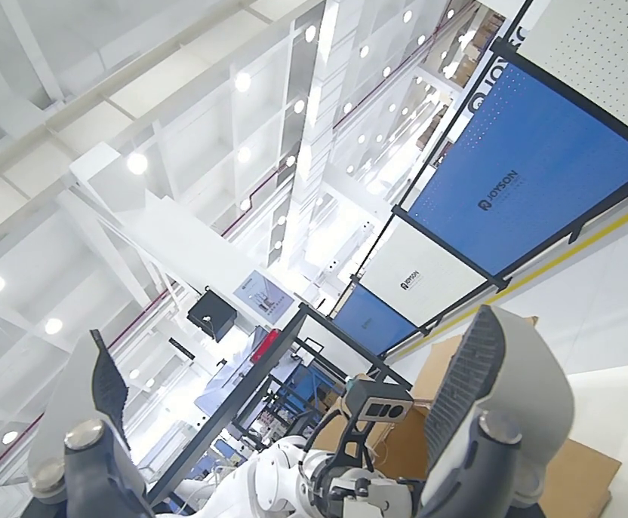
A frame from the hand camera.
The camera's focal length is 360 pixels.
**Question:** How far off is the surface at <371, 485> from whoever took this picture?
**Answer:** 0.32 m

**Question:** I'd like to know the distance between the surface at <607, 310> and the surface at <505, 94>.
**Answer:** 1.29 m

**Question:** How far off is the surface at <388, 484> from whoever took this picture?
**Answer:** 0.32 m

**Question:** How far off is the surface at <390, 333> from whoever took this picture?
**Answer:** 4.32 m

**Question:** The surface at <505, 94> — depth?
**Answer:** 2.15 m

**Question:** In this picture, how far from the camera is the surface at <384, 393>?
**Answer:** 0.37 m

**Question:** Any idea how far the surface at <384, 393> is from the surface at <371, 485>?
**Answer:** 0.09 m

